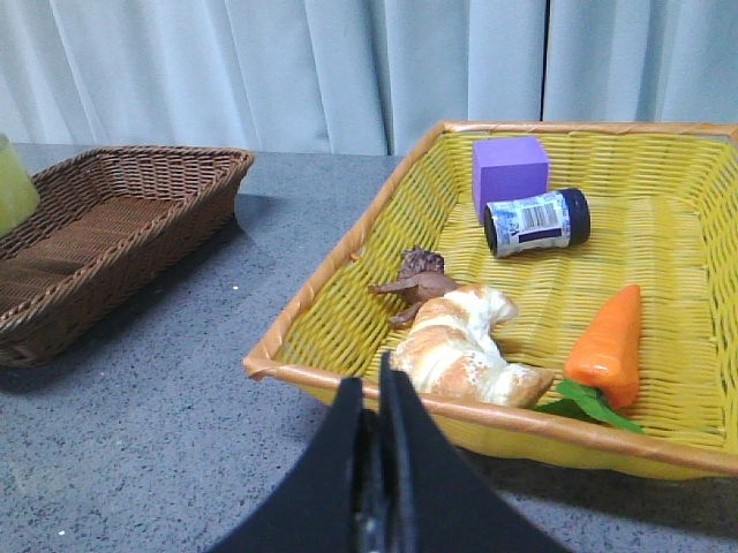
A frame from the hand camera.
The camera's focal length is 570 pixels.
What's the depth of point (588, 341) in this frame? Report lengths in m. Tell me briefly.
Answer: About 0.335 m.
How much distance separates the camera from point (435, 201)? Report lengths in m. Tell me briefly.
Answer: Close to 0.545 m.
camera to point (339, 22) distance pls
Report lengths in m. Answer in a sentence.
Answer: It's roughly 0.684 m from the lens.
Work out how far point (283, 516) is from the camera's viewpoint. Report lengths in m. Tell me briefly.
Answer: 0.068 m from the camera.
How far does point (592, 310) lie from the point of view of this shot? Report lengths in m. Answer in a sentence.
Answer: That's 0.416 m.
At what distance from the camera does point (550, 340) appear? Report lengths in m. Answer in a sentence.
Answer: I'd say 0.390 m.
